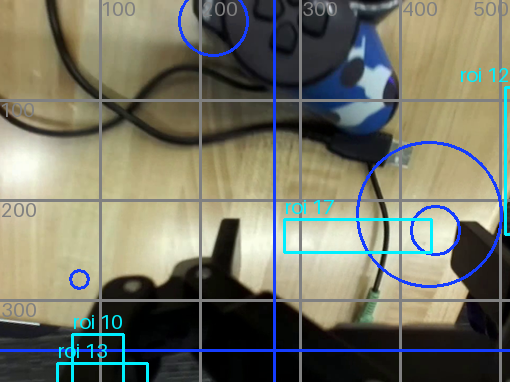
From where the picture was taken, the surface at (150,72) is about 18.2 cm away.
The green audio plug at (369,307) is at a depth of 22.8 cm.
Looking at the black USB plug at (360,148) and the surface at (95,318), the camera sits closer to the surface at (95,318).
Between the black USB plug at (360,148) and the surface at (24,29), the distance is 15.9 cm.
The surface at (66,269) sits 20.9 cm from the camera.
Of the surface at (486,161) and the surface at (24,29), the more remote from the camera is the surface at (486,161).
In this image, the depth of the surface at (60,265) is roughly 20.8 cm.
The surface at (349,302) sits 23.2 cm from the camera.
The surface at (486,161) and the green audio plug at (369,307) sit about 10.7 cm from each other.
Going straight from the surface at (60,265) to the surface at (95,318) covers 12.9 cm.
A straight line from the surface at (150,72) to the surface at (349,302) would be 16.8 cm long.
